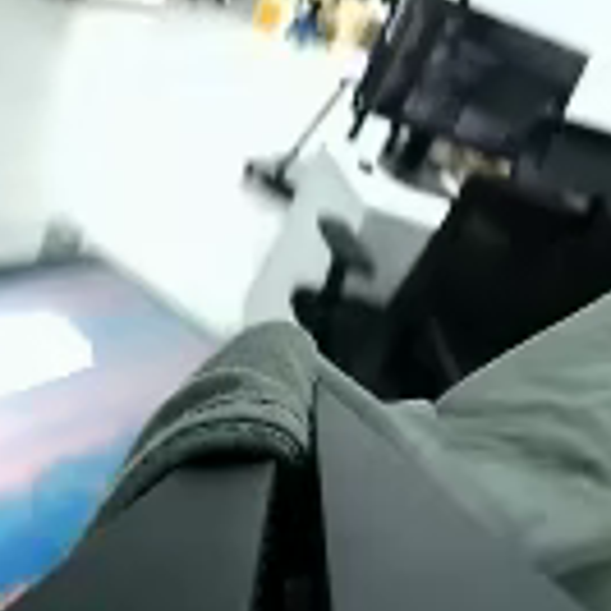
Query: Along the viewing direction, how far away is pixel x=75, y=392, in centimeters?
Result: 122.8 centimeters
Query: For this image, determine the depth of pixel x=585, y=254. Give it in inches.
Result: 74.3 inches
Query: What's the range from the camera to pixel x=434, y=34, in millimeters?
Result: 2349 millimeters
